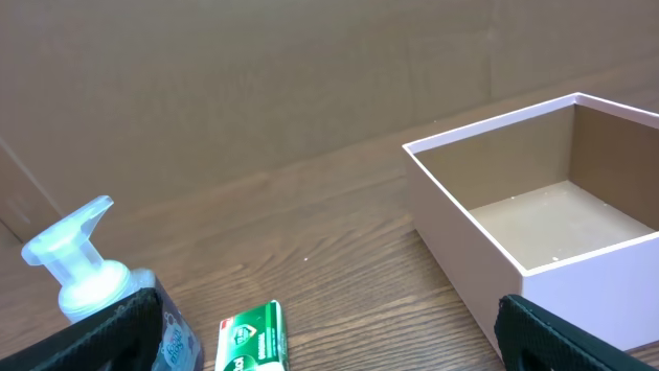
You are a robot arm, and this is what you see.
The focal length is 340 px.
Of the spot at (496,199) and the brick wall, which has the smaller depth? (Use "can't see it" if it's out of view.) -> can't see it
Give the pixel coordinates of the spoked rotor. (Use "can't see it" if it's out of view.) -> can't see it
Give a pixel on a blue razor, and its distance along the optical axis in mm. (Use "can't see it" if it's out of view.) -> can't see it
